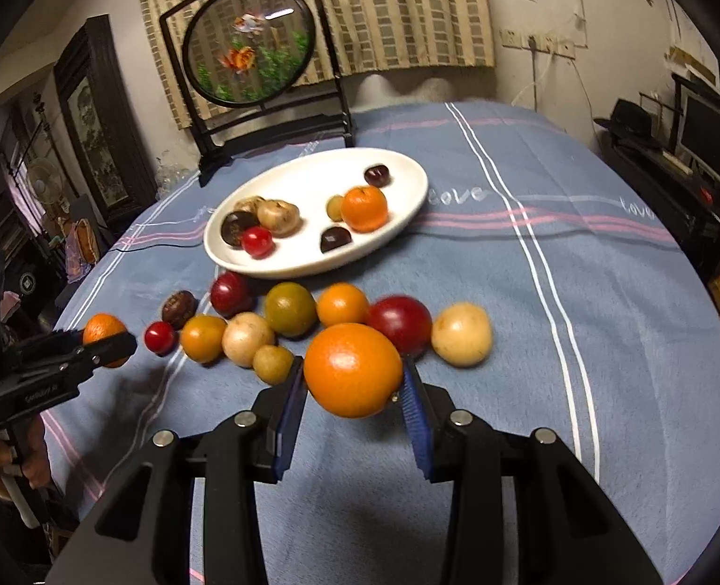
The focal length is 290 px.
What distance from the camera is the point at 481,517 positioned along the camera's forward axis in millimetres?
42

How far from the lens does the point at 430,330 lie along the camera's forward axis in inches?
6.74

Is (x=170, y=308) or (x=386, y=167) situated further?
(x=386, y=167)

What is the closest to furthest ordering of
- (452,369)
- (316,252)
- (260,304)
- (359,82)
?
(452,369) < (260,304) < (316,252) < (359,82)

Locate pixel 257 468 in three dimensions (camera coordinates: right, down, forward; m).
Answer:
(-0.026, 0.046, 0.061)

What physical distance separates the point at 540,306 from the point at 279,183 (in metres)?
0.360

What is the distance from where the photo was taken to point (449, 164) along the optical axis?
0.351 meters

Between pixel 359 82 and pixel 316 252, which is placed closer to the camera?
pixel 316 252

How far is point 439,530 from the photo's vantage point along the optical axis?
0.345 feet

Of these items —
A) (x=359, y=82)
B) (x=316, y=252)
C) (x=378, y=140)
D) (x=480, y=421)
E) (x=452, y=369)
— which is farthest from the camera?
(x=359, y=82)

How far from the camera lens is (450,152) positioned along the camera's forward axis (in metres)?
0.374

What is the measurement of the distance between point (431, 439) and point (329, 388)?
0.045 meters

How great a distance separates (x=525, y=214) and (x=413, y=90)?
3.329 ft

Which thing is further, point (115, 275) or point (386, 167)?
point (115, 275)

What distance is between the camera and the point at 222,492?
0.046 metres

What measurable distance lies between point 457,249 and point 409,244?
0.044 metres

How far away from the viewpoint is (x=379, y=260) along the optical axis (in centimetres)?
25.0

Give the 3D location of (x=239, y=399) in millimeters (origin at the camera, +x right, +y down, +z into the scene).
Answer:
(-85, 76, 182)

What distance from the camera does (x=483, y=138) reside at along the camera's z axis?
39.1 centimetres

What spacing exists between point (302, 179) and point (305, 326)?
263 mm

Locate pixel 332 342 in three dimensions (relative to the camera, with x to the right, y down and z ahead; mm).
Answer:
(-10, 18, 106)

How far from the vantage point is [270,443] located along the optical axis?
2.69 inches

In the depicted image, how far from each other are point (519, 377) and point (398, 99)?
1.182 metres
